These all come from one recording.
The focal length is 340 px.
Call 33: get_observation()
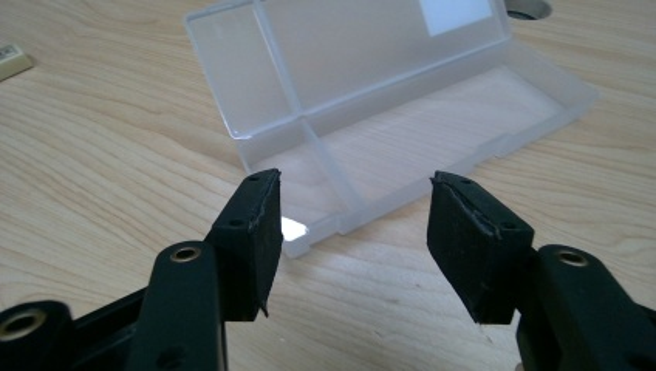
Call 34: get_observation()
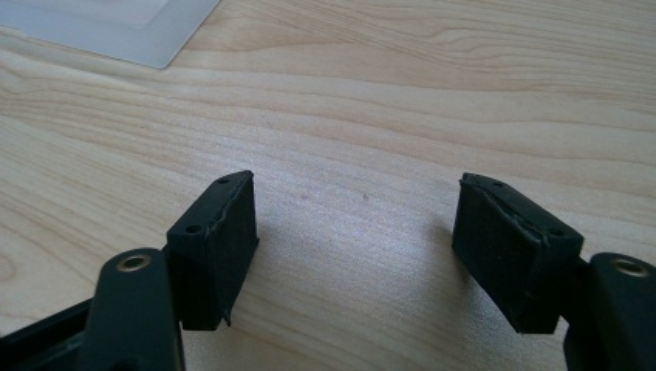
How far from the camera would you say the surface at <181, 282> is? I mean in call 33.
around 2.4 inches
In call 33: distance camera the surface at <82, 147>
around 8.6 inches
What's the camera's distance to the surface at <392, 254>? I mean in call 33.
around 6.7 inches
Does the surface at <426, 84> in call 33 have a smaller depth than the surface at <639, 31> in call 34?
no
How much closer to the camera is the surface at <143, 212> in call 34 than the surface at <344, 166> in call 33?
3.5 inches
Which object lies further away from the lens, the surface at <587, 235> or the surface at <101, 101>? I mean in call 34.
the surface at <101, 101>
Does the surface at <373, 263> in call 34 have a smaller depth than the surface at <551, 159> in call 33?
yes
